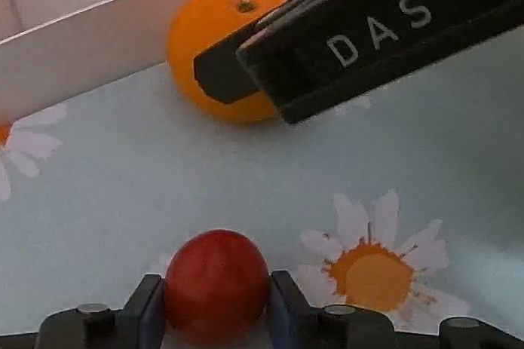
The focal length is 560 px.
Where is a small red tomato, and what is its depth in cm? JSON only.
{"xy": [215, 299], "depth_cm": 13.5}
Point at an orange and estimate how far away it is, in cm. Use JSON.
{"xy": [219, 10], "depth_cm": 20.4}
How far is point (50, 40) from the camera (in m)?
0.214
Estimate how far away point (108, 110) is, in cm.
22.9
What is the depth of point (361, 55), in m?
0.102
